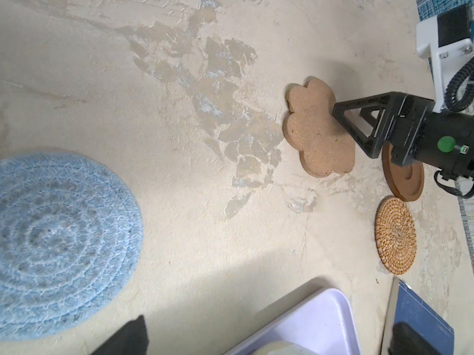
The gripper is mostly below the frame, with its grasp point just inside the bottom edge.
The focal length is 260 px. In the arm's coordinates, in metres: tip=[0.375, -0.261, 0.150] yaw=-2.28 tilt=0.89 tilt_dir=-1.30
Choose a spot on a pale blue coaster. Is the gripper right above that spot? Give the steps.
Pale blue coaster: at (26, 246)
Going straight down, the gripper lands at: (166, 294)
Gap right in the picture ≈ -0.085 m
Gap up in the picture ≈ 0.033 m
Picture right, in the arm's axes = (cos(yaw), sin(yaw)) = (cos(-2.28), sin(-2.28)) = (-0.651, -0.759)
Picture up, in the arm's axes = (-sin(yaw), cos(yaw)) = (0.759, -0.651)
Move = gap right × picture right + gap up × picture up = -0.085 × (-0.651, -0.759) + 0.033 × (0.759, -0.651) = (0.080, 0.043) m
Goal = tip + move = (0.375, -0.261) + (0.080, 0.043) = (0.455, -0.218) m
Length of the move = √(0.080² + 0.043²) = 0.091 m
Lined up (within 0.02 m)? 0.091 ≥ 0.02, so no
